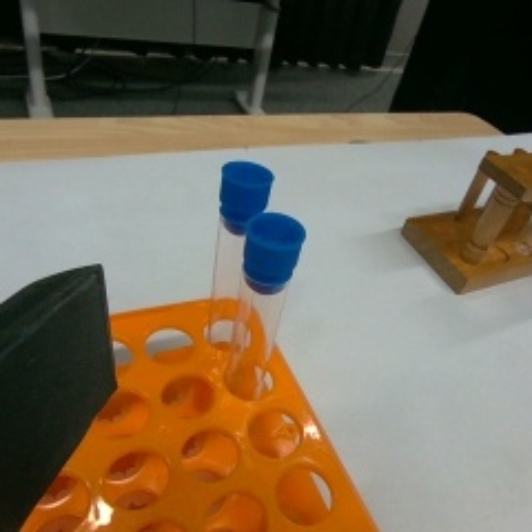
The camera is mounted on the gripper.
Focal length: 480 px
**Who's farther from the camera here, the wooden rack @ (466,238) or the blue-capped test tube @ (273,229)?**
The wooden rack sits farther back.

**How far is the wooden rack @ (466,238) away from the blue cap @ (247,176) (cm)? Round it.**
24 cm

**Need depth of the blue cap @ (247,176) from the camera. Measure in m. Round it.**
Around 0.15 m.

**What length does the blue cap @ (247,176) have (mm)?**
It's 22 mm long.

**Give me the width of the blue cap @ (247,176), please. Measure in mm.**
Around 14 mm across.

